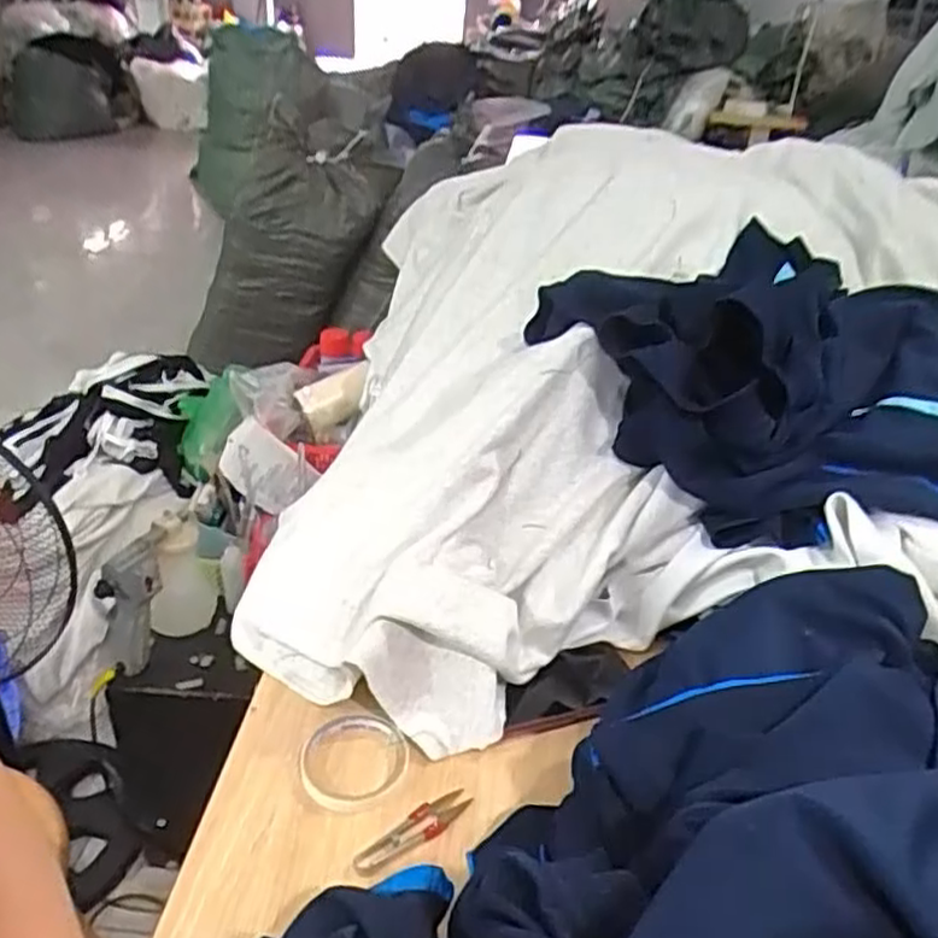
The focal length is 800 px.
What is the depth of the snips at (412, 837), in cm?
61.2
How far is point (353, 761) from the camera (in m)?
0.65
